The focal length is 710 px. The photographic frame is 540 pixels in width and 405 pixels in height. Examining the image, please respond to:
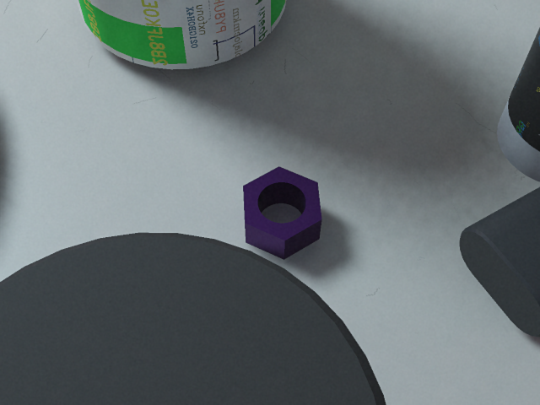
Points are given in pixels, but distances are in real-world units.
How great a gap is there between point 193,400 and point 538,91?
17.2 centimetres

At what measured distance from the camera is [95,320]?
120 millimetres

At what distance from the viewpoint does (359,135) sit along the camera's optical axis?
0.272m

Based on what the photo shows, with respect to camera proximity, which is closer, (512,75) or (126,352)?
(126,352)

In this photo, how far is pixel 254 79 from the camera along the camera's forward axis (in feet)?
0.940

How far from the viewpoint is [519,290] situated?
21.8 cm

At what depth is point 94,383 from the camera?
11.4 cm

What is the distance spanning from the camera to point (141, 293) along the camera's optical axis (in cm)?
12.2

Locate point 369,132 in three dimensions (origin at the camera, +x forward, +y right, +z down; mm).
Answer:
(272, 38, -27)

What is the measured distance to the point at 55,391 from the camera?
113 millimetres

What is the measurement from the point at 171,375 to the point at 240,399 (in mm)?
12

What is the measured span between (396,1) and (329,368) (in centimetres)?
23.2

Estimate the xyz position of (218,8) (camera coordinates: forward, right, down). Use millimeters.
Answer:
(260, -19, -71)

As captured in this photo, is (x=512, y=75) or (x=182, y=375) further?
(x=512, y=75)

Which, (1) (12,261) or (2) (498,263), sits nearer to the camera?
(2) (498,263)

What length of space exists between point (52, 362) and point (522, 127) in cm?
19.0

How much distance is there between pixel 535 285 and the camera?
21.3cm
